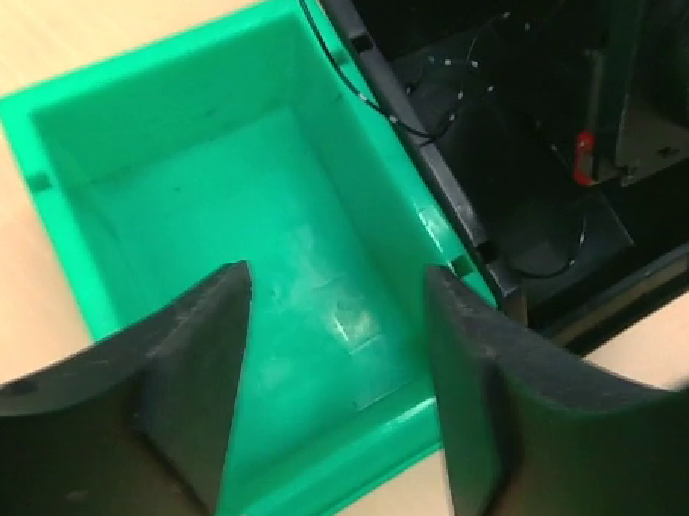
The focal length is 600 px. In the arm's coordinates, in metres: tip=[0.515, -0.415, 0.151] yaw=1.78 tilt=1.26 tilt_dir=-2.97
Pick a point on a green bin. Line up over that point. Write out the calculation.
Green bin: pixel (211, 147)
Spot straight below the gripper: (315, 346)
Error right in the picture ≈ -0.051 m
Error up in the picture ≈ 0.092 m
Picture right, in the arm's axes = (cos(yaw), sin(yaw)) = (cos(1.78), sin(1.78)) = (-0.208, 0.978)
Picture up, in the arm's axes = (-sin(yaw), cos(yaw)) = (-0.978, -0.208)
Move = error right × picture right + error up × picture up = -0.051 × (-0.208, 0.978) + 0.092 × (-0.978, -0.208) = (-0.079, -0.069) m
New position = tip + move = (0.515, -0.415) + (-0.079, -0.069) = (0.436, -0.484) m
Distance to move = √((-0.079)² + (-0.069)²) = 0.105 m
Lined up to begin with (within 0.02 m)? 0.105 ≥ 0.02, so no
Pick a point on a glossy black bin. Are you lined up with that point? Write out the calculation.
Glossy black bin: pixel (421, 15)
Spot straight below the gripper: (315, 346)
Error right in the picture ≈ 0.044 m
Error up in the picture ≈ 0.146 m
Picture right, in the arm's axes = (cos(yaw), sin(yaw)) = (cos(1.78), sin(1.78)) = (-0.208, 0.978)
Picture up, in the arm's axes = (-sin(yaw), cos(yaw)) = (-0.978, -0.208)
Move = error right × picture right + error up × picture up = 0.044 × (-0.208, 0.978) + 0.146 × (-0.978, -0.208) = (-0.152, 0.013) m
New position = tip + move = (0.515, -0.415) + (-0.152, 0.013) = (0.363, -0.402) m
Distance to move = √((-0.152)² + 0.013²) = 0.153 m
Lined up (within 0.02 m)? 0.153 ≥ 0.02, so no
